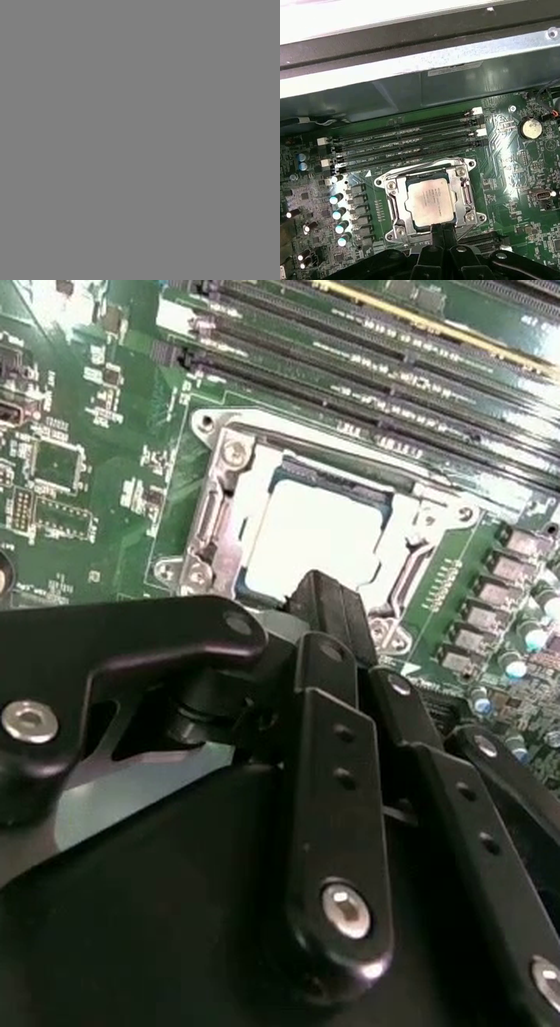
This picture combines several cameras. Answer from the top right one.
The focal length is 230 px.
Estimate the camera's range to the coin battery near (x=530, y=127). Report lengths in centimeters. Depth: 22.9 centimetres.
Estimate the camera's range to the green motherboard near (x=522, y=175). Report lengths in centimeters. Depth: 23.3 centimetres.
Estimate the camera's range to the spot at (x=478, y=142). Report lengths in centimeters. Depth: 22.3 centimetres.
Estimate the camera's range to the spot at (x=431, y=127). Report lengths in centimeters. Depth: 23.4 centimetres.
Estimate the camera's range to the socket near (x=430, y=199). Report lengths in centimeters. Depth: 22.6 centimetres.
